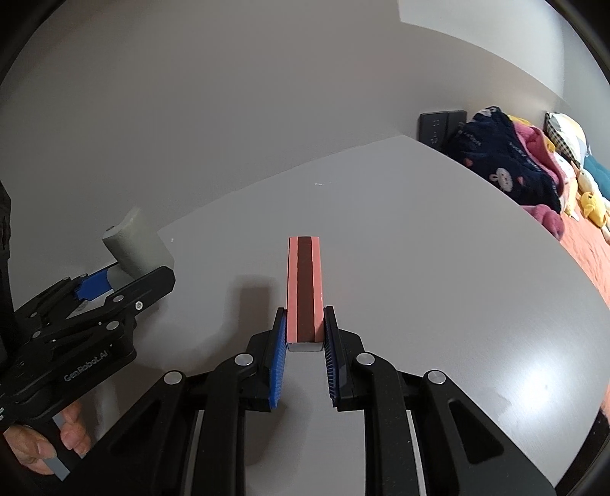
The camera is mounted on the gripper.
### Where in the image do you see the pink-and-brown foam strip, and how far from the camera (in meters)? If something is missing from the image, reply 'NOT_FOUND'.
x=304, y=282, 0.123 m

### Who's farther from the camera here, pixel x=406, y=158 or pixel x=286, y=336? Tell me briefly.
Pixel x=406, y=158 is the farther one.

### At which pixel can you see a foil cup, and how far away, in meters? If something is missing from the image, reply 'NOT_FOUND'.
NOT_FOUND

